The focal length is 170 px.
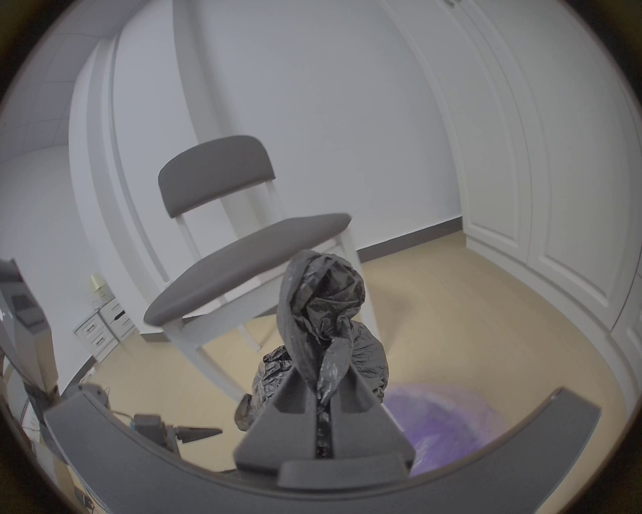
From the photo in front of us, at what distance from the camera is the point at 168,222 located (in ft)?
2.361

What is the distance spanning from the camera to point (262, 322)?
32.93 inches

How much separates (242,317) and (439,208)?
1121 millimetres

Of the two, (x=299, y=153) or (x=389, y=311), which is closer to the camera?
(x=389, y=311)

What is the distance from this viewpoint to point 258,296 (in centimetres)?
25.9

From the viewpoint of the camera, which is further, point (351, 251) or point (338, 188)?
point (338, 188)

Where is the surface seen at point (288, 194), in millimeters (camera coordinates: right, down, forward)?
(-180, -345, 910)

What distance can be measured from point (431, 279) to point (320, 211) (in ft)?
2.143

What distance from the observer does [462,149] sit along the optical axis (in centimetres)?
52.1

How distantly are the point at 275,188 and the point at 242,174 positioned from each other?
0.125 metres

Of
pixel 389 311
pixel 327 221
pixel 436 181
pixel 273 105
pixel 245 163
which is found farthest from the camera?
pixel 436 181

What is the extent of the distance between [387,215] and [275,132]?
0.763 metres

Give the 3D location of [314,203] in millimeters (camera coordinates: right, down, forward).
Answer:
(-36, -296, 924)

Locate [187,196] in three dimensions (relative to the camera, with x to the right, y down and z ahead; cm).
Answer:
(-42.0, -19.0, 44.2)

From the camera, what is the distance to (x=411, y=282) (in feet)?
2.347

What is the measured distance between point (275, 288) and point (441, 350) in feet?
1.593

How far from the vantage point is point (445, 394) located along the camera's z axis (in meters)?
0.287

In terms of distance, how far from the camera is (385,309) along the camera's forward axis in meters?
0.635

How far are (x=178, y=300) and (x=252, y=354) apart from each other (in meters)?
0.582

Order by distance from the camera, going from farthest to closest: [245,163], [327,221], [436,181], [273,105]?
[436,181] → [273,105] → [245,163] → [327,221]

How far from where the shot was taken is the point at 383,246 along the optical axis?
0.998m

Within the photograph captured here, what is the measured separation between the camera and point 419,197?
34.57 inches

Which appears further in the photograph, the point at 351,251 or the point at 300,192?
the point at 300,192
